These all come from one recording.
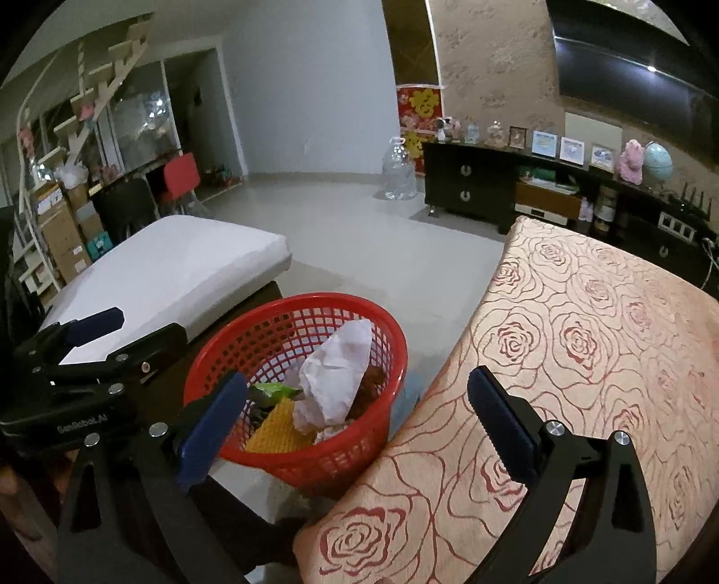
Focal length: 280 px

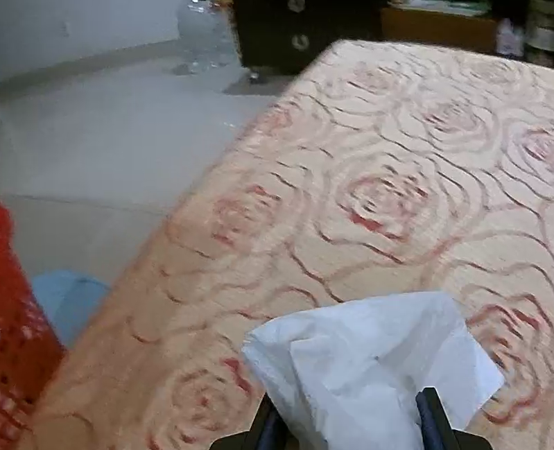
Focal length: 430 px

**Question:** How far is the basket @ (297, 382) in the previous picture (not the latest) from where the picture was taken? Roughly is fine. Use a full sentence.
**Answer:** Looking through the camera, the basket @ (297, 382) in the previous picture (not the latest) is about 0.3 m away.

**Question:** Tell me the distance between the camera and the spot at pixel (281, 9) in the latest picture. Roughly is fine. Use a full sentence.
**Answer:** In camera coordinates, the spot at pixel (281, 9) in the latest picture has a depth of 1.3 m.

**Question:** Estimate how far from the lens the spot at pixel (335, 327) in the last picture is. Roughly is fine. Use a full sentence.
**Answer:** The estimated depth of the spot at pixel (335, 327) in the last picture from the camera is 0.1 m.

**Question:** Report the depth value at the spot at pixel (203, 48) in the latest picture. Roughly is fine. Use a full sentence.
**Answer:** From the lens, the spot at pixel (203, 48) in the latest picture is about 1.8 m away.

